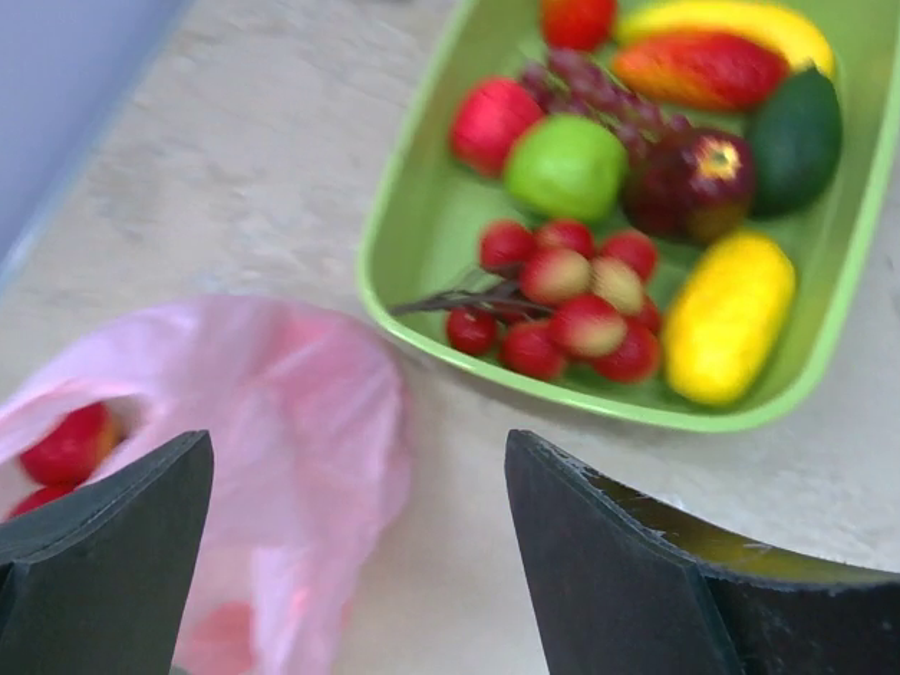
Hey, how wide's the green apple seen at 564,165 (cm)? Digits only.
7.4
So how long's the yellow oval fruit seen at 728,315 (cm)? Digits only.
11.2
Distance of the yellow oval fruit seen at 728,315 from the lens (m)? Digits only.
0.360
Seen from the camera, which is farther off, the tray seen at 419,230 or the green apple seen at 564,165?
tray
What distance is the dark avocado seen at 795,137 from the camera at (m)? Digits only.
0.383
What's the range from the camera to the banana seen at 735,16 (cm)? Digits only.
44.3
